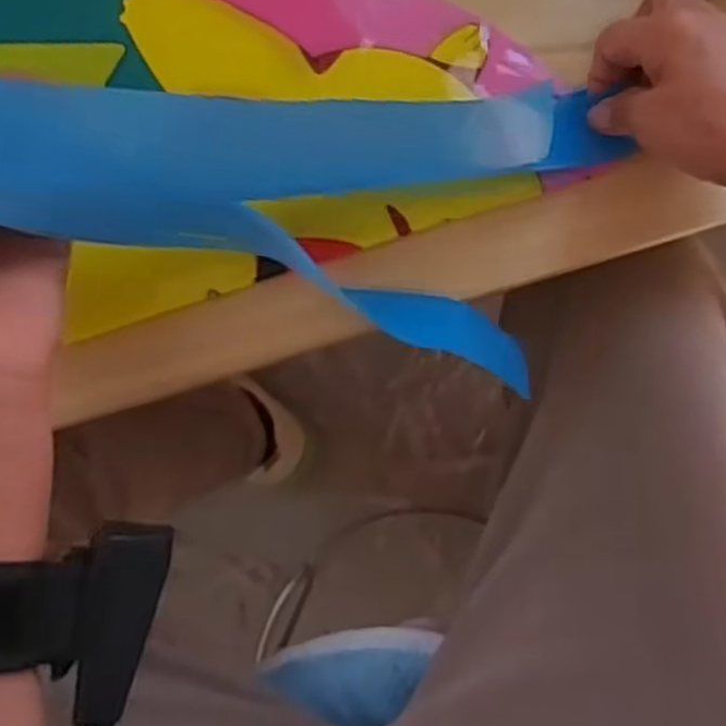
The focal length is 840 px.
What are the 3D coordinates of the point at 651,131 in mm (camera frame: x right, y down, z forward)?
(134, -108, 365)

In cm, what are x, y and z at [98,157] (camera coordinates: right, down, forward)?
(-11.3, -9.2, 37.8)

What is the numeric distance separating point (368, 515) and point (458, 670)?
0.52 metres

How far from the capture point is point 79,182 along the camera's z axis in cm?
37.3

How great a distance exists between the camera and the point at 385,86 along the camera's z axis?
0.43 m

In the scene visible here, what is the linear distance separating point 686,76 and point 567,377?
18.2cm

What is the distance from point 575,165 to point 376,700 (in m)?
0.31

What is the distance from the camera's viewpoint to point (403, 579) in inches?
36.55

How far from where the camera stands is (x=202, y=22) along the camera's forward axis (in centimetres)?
44.7

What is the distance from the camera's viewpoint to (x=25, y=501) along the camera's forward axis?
338 mm

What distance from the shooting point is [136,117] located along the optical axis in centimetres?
38.6

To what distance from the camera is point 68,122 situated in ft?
1.21

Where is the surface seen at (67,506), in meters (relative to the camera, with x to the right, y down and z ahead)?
(-0.187, 0.089, 0.588)

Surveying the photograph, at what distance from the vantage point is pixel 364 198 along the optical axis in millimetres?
429

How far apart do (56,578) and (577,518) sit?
24.3cm

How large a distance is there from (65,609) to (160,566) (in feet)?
0.13

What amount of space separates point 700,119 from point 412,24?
0.17 meters

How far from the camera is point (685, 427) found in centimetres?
43.2
